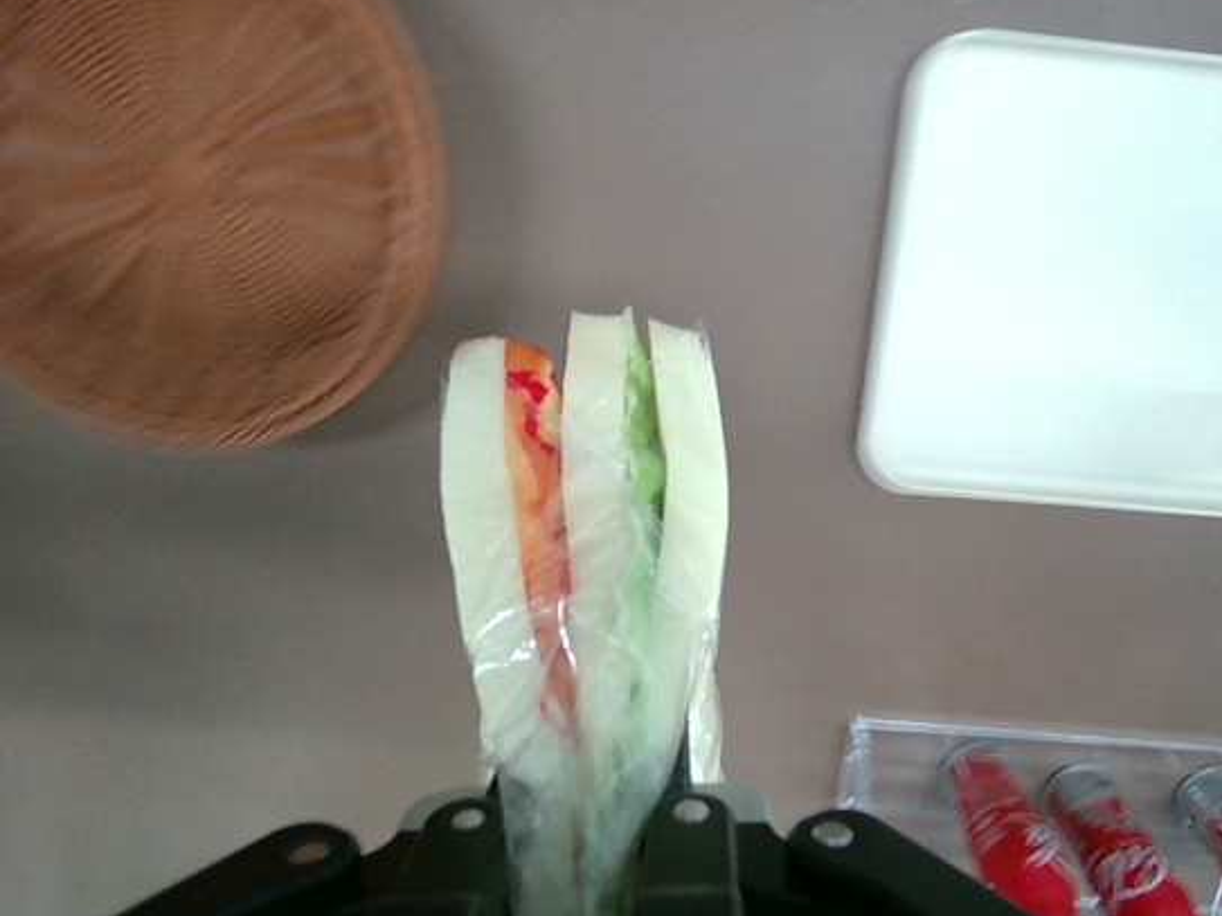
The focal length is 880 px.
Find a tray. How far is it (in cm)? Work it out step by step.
Pixel: (1126, 230)
Edges: (1145, 510), (1181, 52)
Span in pixels = sqrt((1181 - 1145)^2 + (510 - 52)^2) = 459 px
Physical span ≈ 27.2 cm
Distance = focal length * physical span / span in pixels = 880 * 27.2 / 459 = 52.1 cm
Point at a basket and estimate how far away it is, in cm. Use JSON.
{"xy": [192, 163], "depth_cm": 48.0}
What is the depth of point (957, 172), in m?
0.496
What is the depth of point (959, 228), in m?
0.505
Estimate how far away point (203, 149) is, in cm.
47.8
